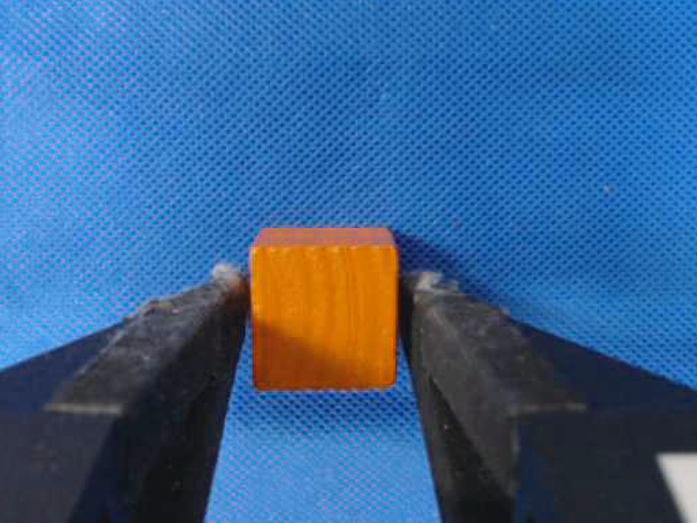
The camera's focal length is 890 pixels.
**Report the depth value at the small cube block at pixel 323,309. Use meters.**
Around 0.164 m.

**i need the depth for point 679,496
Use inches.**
I'd estimate 2.9 in.

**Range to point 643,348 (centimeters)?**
It's roughly 17.8 cm from the lens.

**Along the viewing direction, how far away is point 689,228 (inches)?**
Point 689,228 sits about 6.9 in away.

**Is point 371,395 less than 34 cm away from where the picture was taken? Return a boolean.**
True

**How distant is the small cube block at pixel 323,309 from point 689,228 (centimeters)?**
Approximately 7.3 cm.

